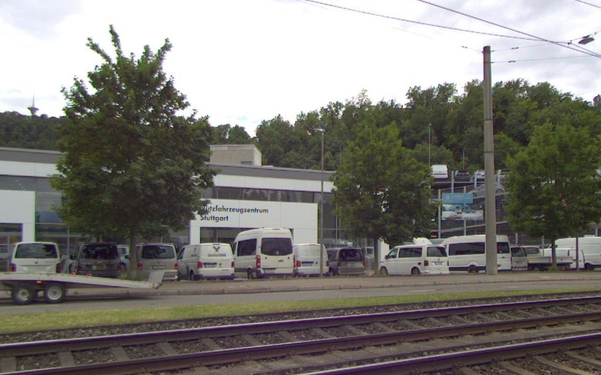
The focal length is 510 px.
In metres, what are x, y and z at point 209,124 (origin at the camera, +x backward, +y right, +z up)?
(-20.93, -3.75, 2.47)

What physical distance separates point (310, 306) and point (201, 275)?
36.2 ft

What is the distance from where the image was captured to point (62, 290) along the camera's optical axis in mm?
13093

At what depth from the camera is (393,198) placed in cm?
2329

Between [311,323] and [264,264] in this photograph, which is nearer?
[311,323]

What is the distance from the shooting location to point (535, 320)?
911cm

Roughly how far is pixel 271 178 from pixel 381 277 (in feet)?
52.8

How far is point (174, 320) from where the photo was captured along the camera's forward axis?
8196 millimetres

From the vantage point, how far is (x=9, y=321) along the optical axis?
311 inches

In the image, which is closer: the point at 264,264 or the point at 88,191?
the point at 88,191

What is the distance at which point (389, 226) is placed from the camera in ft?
75.9

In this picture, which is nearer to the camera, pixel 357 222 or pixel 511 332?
pixel 511 332

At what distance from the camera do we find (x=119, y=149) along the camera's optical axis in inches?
788

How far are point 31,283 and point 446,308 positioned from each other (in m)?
10.4

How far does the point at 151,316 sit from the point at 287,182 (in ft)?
91.8

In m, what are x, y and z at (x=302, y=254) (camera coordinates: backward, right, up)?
(-25.13, 0.08, -3.24)

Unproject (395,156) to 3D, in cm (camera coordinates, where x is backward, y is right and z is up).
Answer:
(-2376, 441, 134)

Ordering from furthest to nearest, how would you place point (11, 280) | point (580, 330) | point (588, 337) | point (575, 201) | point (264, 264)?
point (575, 201) > point (264, 264) > point (11, 280) > point (580, 330) > point (588, 337)

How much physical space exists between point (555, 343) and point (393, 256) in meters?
24.0

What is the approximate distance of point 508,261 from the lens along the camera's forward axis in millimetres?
29994

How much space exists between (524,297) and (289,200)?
2544cm

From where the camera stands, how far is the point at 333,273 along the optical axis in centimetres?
2212

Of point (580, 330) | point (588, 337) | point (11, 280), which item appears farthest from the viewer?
point (11, 280)
